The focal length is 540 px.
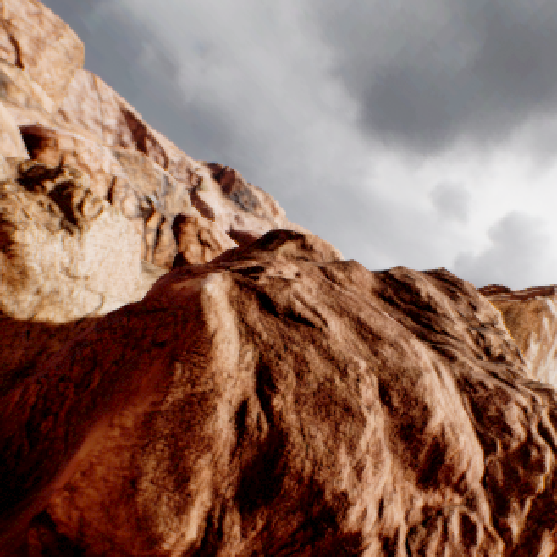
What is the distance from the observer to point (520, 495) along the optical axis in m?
13.7

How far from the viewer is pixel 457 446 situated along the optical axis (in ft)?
41.7

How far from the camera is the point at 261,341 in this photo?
11.7 m

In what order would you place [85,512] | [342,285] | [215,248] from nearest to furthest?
[85,512], [342,285], [215,248]

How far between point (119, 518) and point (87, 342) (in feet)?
15.4

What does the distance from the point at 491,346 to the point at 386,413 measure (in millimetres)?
7697

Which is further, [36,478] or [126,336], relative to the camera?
[126,336]

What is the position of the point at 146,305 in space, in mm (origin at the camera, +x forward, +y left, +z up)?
(12525, 2917, -683)

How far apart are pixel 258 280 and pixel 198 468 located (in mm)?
5291

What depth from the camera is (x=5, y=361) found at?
1942 cm

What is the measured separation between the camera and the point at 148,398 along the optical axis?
32.2 ft

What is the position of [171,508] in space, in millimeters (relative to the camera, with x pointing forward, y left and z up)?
(8886, 1759, -3880)

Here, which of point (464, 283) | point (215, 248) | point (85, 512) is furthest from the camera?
point (215, 248)

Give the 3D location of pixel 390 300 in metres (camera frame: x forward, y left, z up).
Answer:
(17.90, -3.80, -0.81)

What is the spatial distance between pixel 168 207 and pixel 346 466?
45078 millimetres

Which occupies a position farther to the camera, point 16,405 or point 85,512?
point 16,405

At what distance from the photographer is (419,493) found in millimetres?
11978

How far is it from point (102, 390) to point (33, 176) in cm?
1514

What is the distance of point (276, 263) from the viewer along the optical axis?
49.0 feet

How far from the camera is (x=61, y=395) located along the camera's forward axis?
38.4 feet

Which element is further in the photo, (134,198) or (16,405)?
(134,198)

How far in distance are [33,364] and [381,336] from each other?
1318 centimetres

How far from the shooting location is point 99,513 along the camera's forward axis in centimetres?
873
